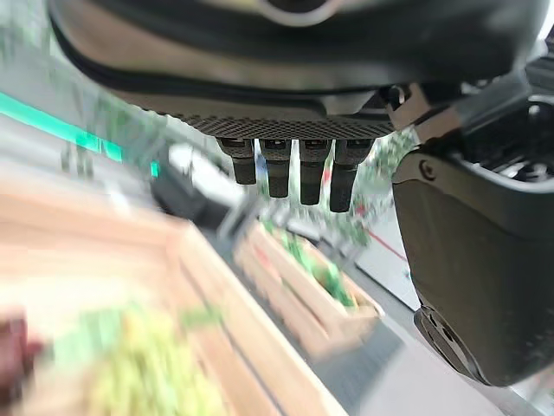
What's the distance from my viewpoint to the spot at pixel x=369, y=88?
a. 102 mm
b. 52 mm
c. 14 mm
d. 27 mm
b

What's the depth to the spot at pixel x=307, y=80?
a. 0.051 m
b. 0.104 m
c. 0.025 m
a

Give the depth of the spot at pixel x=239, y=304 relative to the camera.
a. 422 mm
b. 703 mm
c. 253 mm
a

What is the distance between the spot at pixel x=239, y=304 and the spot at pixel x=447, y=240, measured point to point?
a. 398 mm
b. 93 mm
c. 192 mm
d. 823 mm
a

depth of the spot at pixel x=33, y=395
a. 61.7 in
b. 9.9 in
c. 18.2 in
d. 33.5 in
b

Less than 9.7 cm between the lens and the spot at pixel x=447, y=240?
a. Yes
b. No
a

